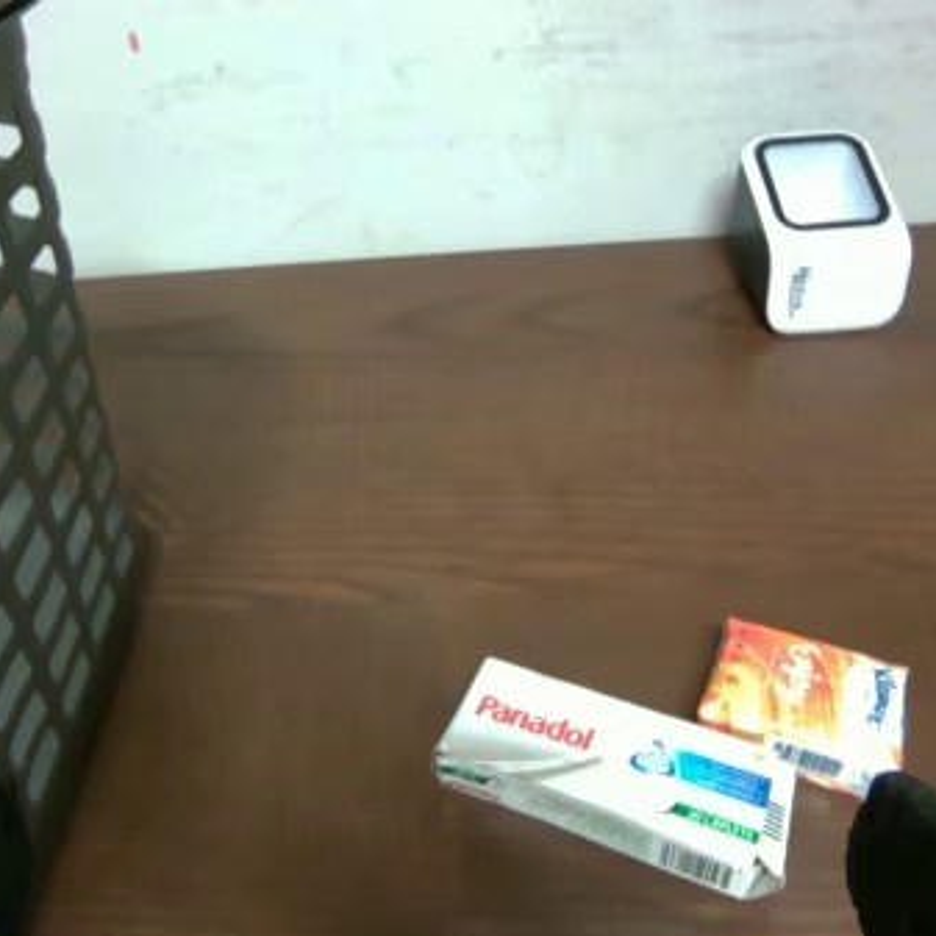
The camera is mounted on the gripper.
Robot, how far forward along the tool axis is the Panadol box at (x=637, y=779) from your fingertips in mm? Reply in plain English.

About 182 mm, forward only.

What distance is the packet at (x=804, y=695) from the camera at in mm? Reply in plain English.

Approximately 350 mm.

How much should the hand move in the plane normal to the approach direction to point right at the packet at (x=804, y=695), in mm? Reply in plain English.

To line the gripper up with the packet at (x=804, y=695) in its own frame, it should move 143 mm to the right and 150 mm down.

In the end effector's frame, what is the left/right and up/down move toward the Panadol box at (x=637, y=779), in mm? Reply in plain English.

Move 74 mm to the right and 166 mm down.

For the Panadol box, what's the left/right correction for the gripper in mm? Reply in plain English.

Just about 74 mm to the right.

